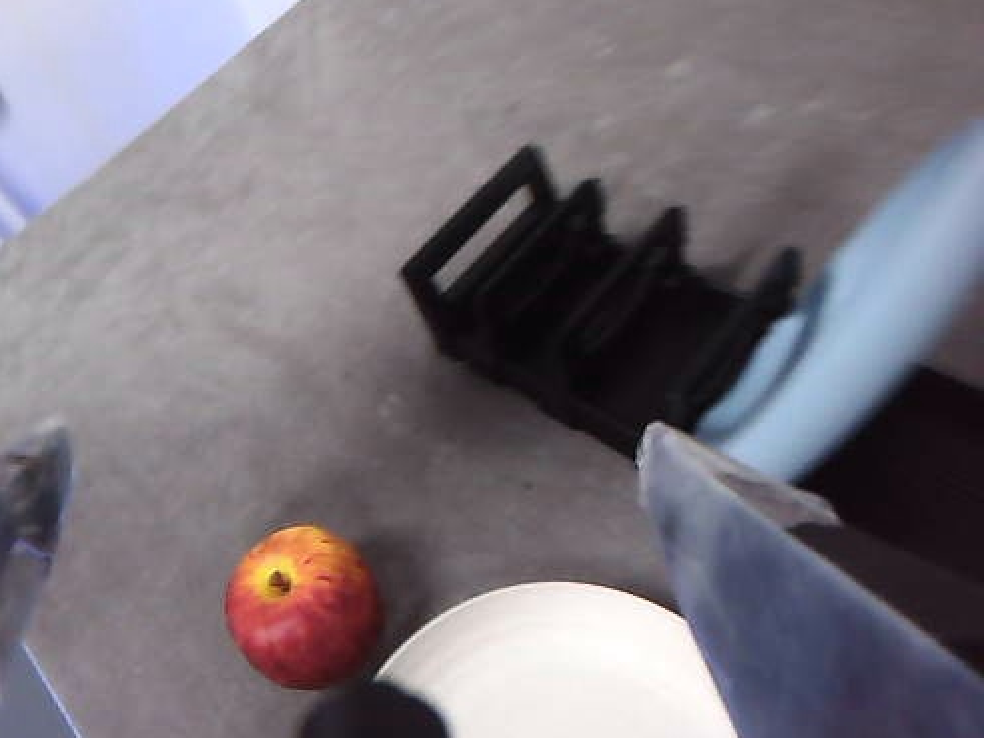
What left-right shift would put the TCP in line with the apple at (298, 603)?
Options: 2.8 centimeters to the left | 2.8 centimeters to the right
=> 2.8 centimeters to the left
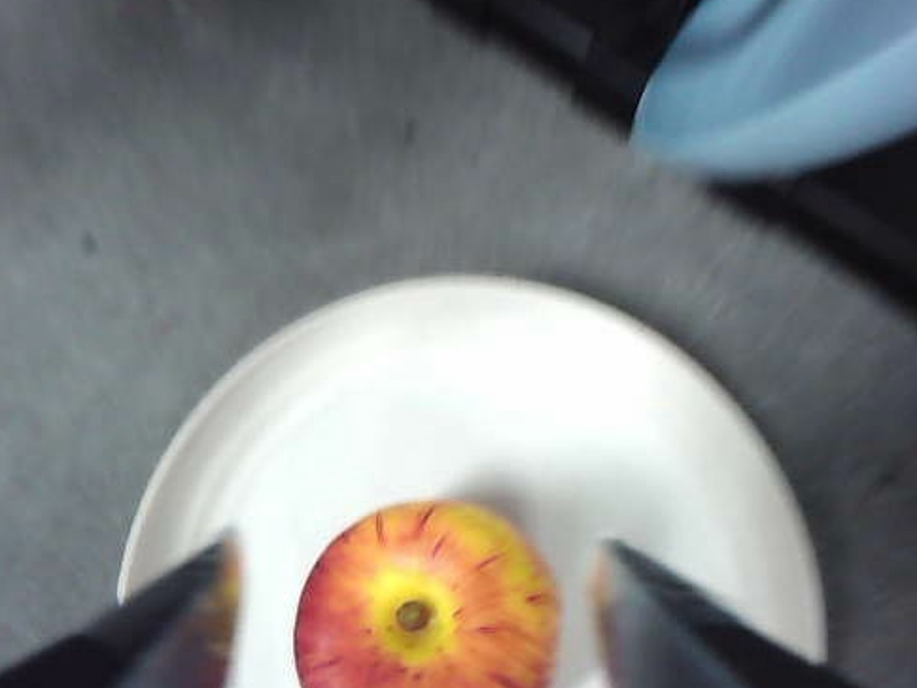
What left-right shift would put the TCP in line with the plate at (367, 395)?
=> 1.7 centimeters to the left
